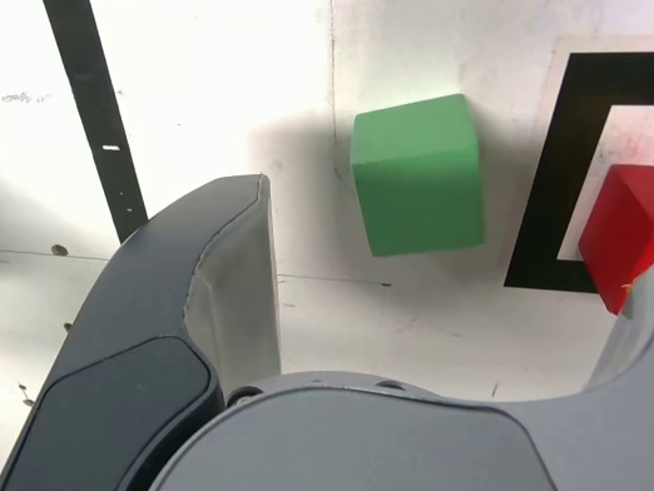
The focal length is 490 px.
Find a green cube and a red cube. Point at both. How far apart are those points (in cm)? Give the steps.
Green cube: at (417, 174), depth ~ 15.6 cm
Red cube: at (629, 231), depth ~ 16.5 cm
Gap in the image plane ~ 7.8 cm
Depth gap = 16.5 - 15.6 = 0.9 cm
Total distance = sqrt(gap in the image plane**2 + depth gap**2) = sqrt(7.8**2 + 0.9**2) = 7.9 cm
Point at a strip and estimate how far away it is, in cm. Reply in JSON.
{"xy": [93, 99], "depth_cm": 21.0}
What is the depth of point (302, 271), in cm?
24.4
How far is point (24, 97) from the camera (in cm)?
21.6
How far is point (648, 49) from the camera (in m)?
0.158
